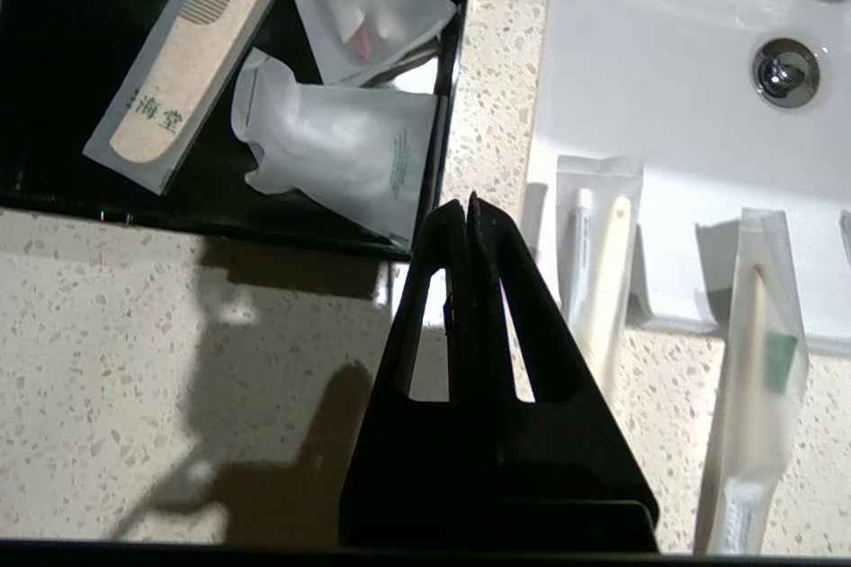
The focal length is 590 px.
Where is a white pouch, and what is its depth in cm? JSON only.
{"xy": [335, 138], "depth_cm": 24.4}
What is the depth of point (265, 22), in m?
0.264
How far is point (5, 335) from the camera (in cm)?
25.2
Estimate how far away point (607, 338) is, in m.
0.280
